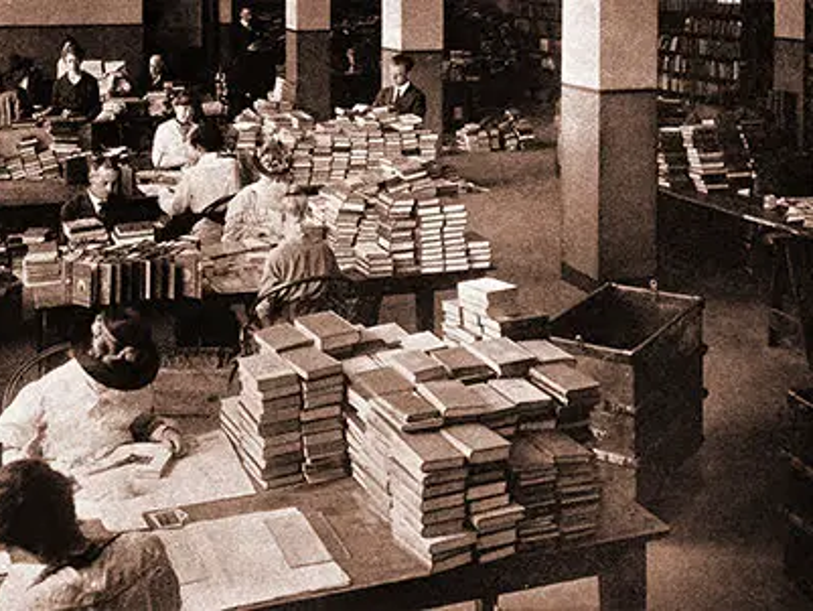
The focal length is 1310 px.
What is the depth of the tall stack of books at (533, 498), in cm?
402.7
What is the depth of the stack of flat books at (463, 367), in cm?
441.0
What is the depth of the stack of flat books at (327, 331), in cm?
473.8
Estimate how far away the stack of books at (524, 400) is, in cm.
421.9
